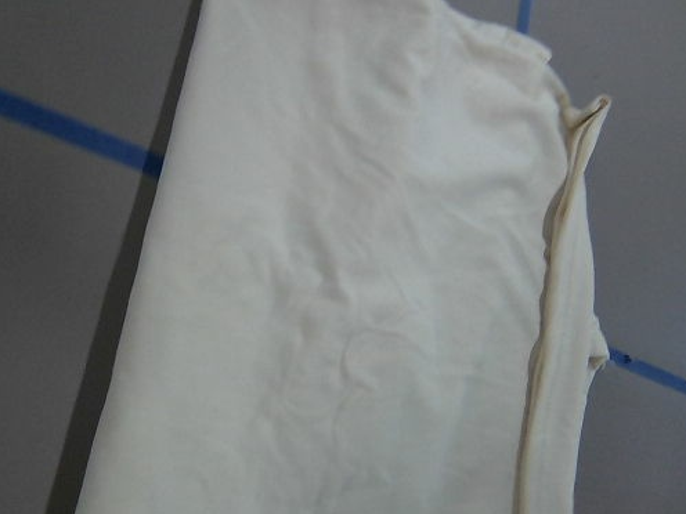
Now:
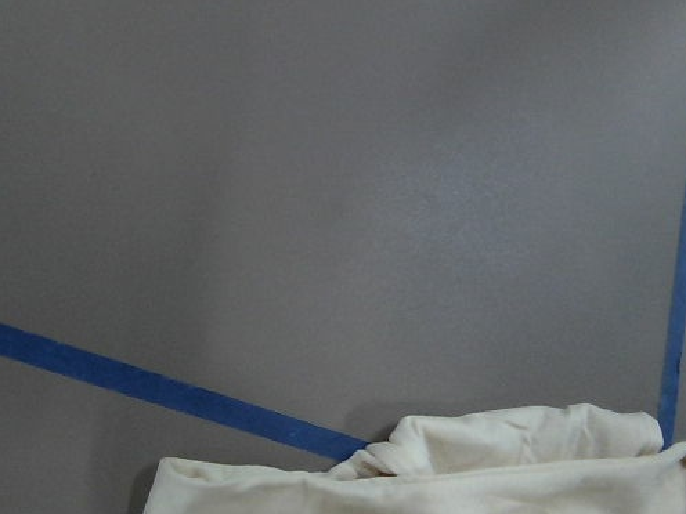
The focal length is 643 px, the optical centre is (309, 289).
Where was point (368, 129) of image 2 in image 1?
out of view
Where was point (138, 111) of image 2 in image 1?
out of view
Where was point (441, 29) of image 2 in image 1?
out of view
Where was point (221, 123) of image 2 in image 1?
out of view
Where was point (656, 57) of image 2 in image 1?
out of view
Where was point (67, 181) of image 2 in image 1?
out of view
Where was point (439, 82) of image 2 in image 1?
out of view
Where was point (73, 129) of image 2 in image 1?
out of view
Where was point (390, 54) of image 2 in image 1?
out of view
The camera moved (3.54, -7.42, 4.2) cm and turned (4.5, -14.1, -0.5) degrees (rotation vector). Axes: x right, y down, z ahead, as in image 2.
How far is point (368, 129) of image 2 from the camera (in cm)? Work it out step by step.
In image 1: out of view, so can't triangulate
Depth ≈ 26.7 cm
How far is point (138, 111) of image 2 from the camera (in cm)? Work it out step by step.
In image 1: out of view, so can't triangulate
Depth ≈ 23.7 cm
